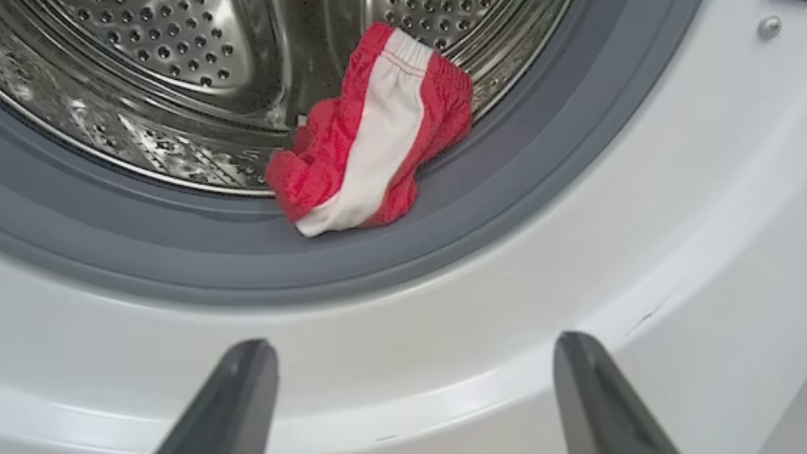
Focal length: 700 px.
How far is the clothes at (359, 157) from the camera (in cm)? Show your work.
Real span: about 10.5 cm
Edge pixels: (303, 233), (437, 53)
Span in pixels = sqrt((437 - 303)^2 + (233 - 53)^2) = 224 px
Depth = focal length * real span / span in pixels = 700 * 10.5 / 224 = 32.8 cm
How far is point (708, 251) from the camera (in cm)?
30.7
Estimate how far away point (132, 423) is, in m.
0.319
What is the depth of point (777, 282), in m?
0.316
